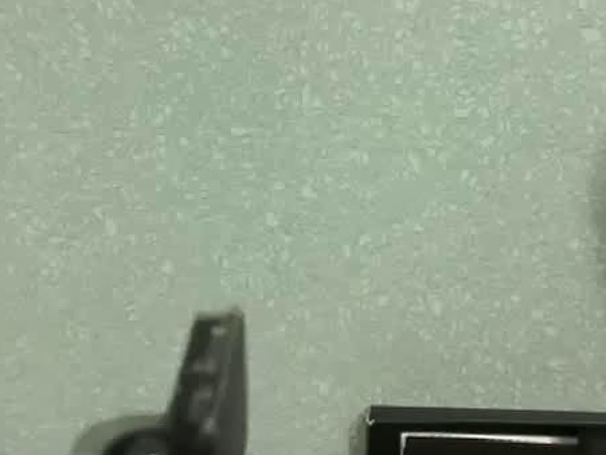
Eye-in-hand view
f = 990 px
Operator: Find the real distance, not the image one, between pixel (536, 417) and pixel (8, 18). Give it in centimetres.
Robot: 31.3 cm
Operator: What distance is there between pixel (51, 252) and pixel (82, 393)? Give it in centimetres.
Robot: 7.7 cm
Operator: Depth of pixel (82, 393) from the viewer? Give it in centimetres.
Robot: 50.1 cm
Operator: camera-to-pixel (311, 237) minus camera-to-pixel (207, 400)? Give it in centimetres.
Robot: 34.2 cm
